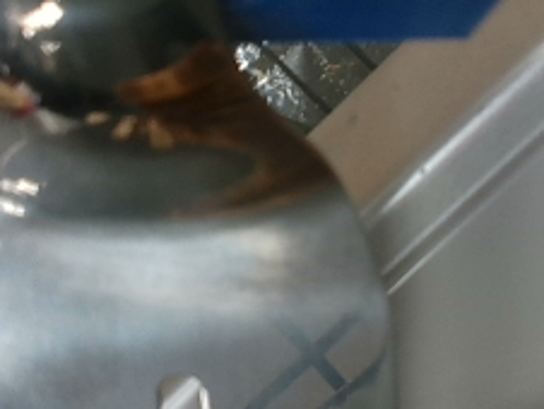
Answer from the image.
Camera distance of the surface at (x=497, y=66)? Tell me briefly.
98 millimetres.

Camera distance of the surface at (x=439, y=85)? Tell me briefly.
103 millimetres.

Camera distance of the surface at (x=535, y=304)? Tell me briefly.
108 millimetres.

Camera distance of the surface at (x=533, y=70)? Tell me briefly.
96 millimetres.

